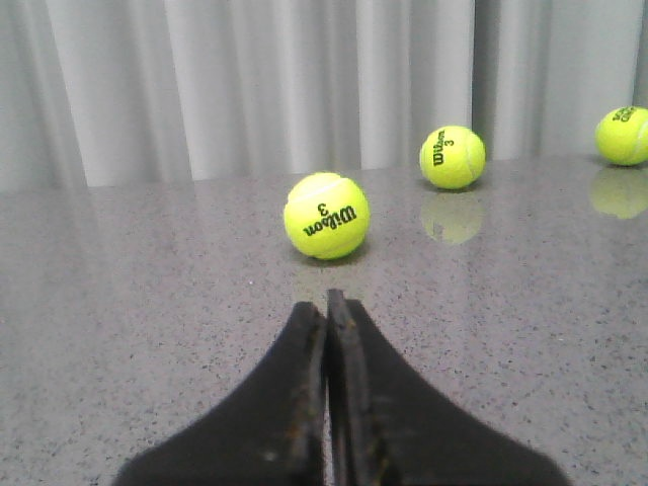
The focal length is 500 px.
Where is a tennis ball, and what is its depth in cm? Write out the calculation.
Location: (326, 216)
Opposite edges: (282, 216), (370, 216)
Size in pixels = 370 − 282 = 88 px
True size ≈ 6.7 cm
Distance = focal length × true size ÷ size in pixels = 500 × 6.7 ÷ 88 = 38.1 cm
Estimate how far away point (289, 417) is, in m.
0.070
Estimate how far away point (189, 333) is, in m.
0.308
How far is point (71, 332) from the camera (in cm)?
32.3
